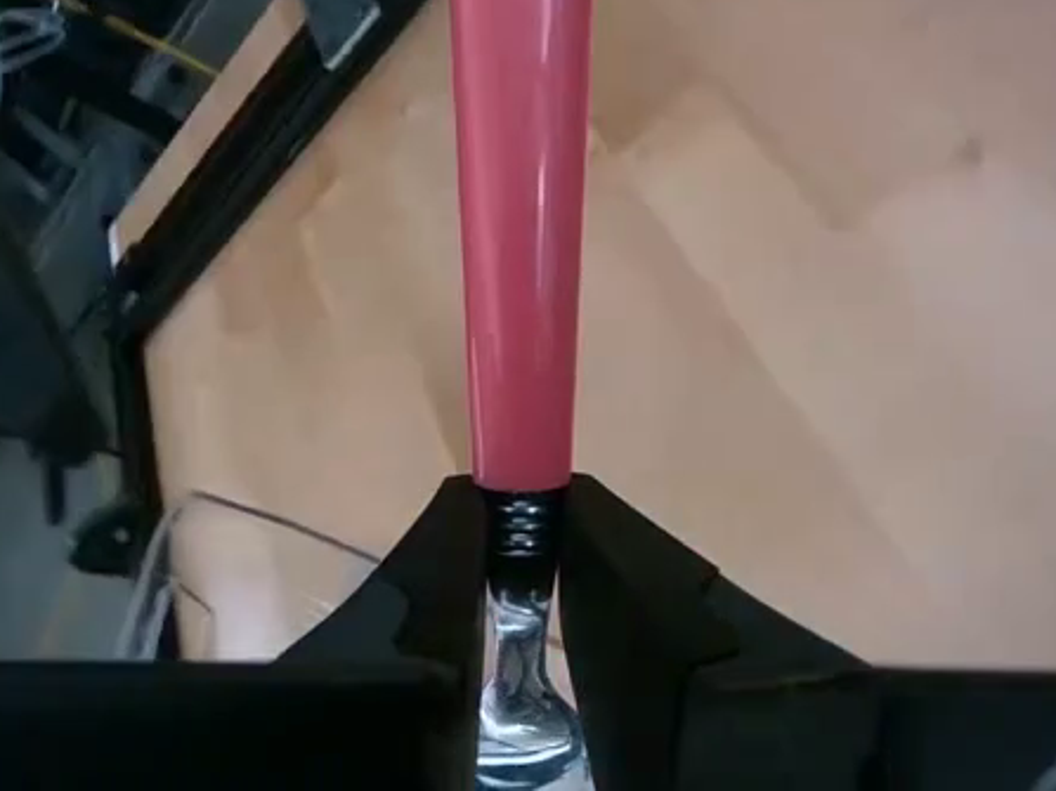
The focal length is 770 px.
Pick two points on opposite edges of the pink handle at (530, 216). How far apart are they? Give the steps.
Real size: about 1.5 cm
Endpoints: (461, 216), (582, 216)
Apparent size = 582 - 461 = 121 px
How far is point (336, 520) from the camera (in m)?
0.409
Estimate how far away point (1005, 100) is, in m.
0.242
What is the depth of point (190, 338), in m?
0.568
